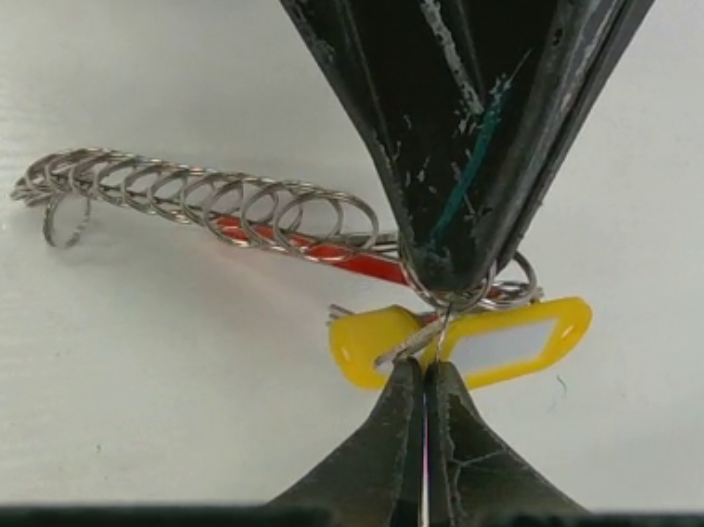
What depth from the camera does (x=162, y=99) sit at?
0.26m

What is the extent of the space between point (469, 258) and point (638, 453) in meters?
0.27

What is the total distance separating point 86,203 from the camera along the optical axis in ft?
0.81

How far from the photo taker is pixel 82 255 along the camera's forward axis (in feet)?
0.80

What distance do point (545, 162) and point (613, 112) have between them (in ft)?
0.90

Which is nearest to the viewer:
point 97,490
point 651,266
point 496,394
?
point 97,490

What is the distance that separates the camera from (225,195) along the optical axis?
0.862ft

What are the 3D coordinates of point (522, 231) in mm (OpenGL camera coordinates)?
(30, 6, -126)

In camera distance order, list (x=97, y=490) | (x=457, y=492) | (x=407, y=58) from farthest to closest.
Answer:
(x=97, y=490) > (x=407, y=58) > (x=457, y=492)

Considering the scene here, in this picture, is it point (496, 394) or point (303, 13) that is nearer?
point (303, 13)

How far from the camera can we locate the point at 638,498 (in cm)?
34.2

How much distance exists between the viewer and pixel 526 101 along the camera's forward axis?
0.343 feet

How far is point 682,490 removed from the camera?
0.36m

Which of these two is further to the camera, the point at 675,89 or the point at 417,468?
the point at 675,89

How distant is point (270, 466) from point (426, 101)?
7.14 inches

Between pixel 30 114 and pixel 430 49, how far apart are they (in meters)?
0.17

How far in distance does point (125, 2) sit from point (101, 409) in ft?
0.45

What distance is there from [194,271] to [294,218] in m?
0.04

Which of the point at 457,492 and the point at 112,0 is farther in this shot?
the point at 112,0

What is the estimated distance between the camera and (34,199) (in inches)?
9.43

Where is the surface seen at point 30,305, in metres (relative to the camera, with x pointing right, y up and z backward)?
(-0.099, -0.013, -0.236)

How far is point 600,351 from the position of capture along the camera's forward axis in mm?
340

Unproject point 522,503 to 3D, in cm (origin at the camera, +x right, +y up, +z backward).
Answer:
(1.9, -2.6, -7.6)
